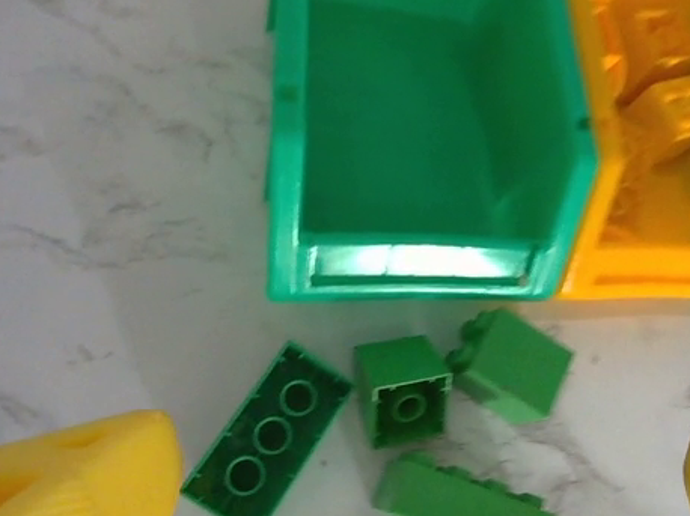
1. If a pointer moved straight across the picture from right to left, would it pass the long green lego at (253, 461) before the studded green brick at (404, 381)?
no
2. Quick one: tapping the long green lego at (253, 461) to move it nearer the studded green brick at (404, 381). right or left side, as seen in the image?
left
